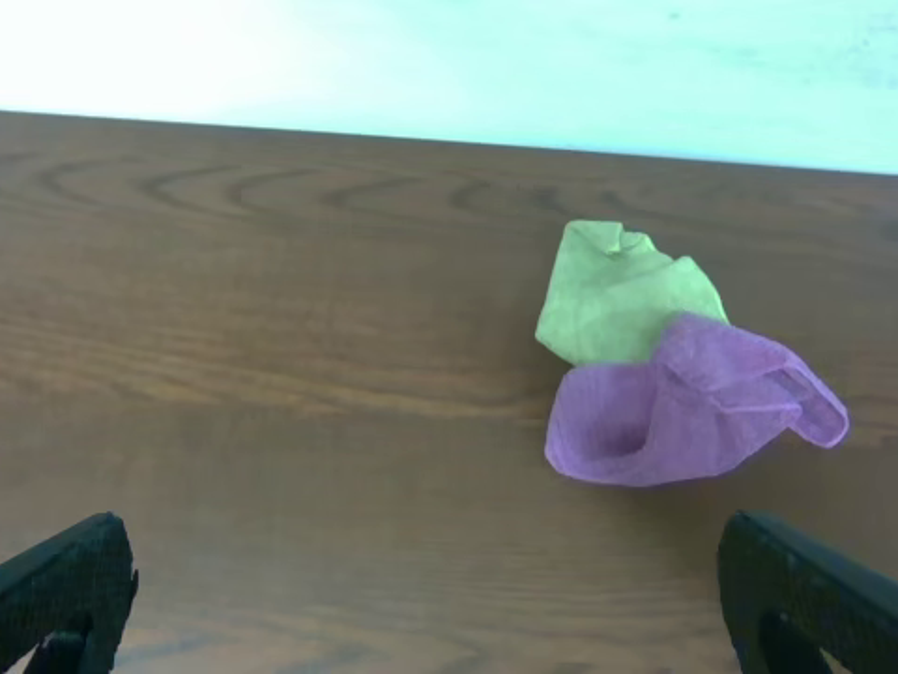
Determine whether the purple cloth @ (659, 422) is wider than 5 cm.
Yes.

From the camera's point of view, is the purple cloth @ (659, 422) or the green cloth @ (622, 287) farther away?
The green cloth.

The purple cloth @ (659, 422) length, in centimeters?
20.7 cm.

